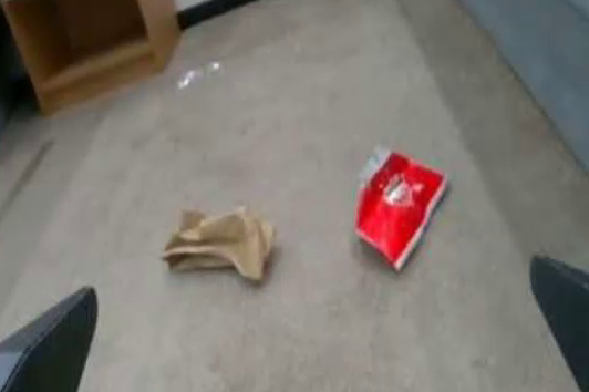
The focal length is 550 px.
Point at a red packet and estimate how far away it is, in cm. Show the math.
Location: (403, 192)
Edge pixels: (360, 191), (427, 226)
Span in pixels = √((427 − 360)² + (226 − 191)²) = 76 px
Real span ≈ 9.5 cm
Depth = focal length × real span / span in pixels = 550 × 9.5 / 76 = 68.8 cm
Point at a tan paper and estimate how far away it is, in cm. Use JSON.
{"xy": [237, 239], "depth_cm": 76.5}
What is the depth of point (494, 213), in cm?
70.5
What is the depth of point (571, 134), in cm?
70.7
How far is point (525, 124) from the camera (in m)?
0.823
